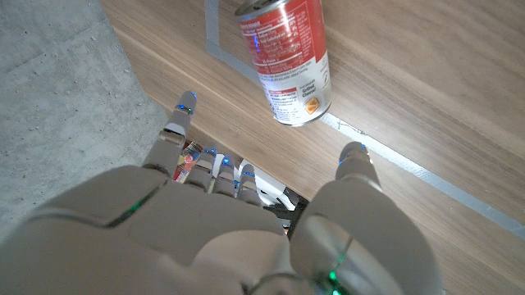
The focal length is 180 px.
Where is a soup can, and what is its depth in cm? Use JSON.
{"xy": [285, 60], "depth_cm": 14.3}
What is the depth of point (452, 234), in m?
0.29
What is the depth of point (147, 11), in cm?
26.8
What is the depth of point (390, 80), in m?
0.18
